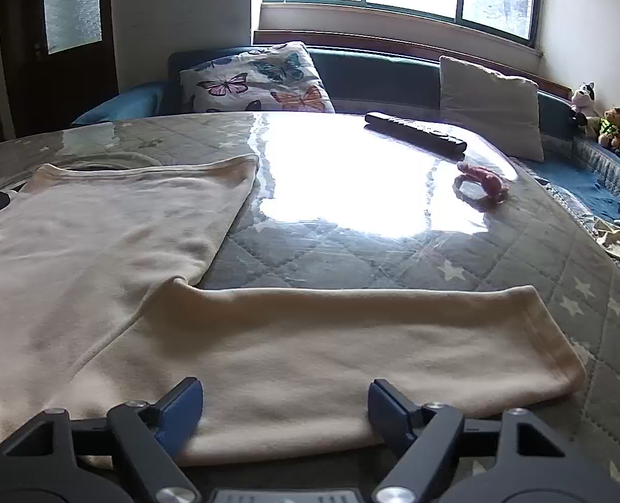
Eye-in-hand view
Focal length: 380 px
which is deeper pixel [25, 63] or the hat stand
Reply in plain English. I don't see any hat stand in this image.
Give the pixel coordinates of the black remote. [416, 132]
